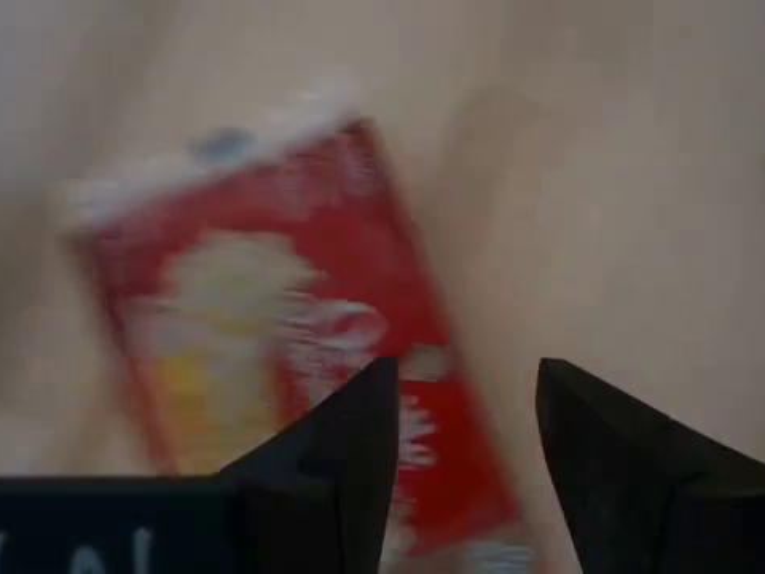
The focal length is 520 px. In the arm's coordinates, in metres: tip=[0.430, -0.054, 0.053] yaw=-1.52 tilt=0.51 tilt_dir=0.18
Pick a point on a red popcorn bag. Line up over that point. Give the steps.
Red popcorn bag: at (262, 284)
Going straight down, the gripper lands at: (472, 378)
Gap right in the picture ≈ -0.067 m
Gap up in the picture ≈ 0.029 m
Picture right, in the arm's axes = (cos(yaw), sin(yaw)) = (cos(-1.52), sin(-1.52)) = (0.051, -0.999)
Picture up, in the arm's axes = (-sin(yaw), cos(yaw)) = (0.999, 0.051)
Move = gap right · picture right + gap up · picture up = -0.067 · (0.051, -0.999) + 0.029 · (0.999, 0.051) = (0.026, 0.068) m
New position = tip + move = (0.430, -0.054) + (0.026, 0.068) = (0.456, 0.014) m
Distance to move = √(0.026² + 0.068²) = 0.073 m
Lined up to begin with (within 0.02 m)? 0.073 ≥ 0.02, so no
